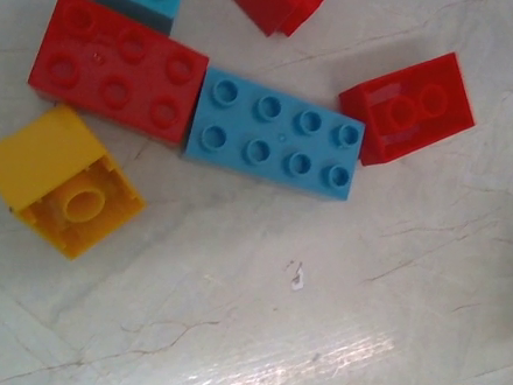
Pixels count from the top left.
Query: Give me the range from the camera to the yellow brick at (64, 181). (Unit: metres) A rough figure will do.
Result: Roughly 0.13 metres
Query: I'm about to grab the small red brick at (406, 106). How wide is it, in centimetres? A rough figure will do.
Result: Roughly 3 centimetres
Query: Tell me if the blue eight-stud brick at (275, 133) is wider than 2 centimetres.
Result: Yes
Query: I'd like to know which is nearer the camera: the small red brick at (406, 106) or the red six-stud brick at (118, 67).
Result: The red six-stud brick
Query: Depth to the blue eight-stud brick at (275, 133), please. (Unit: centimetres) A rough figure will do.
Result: Roughly 16 centimetres
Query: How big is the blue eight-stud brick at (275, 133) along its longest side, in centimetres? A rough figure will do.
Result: Roughly 6 centimetres
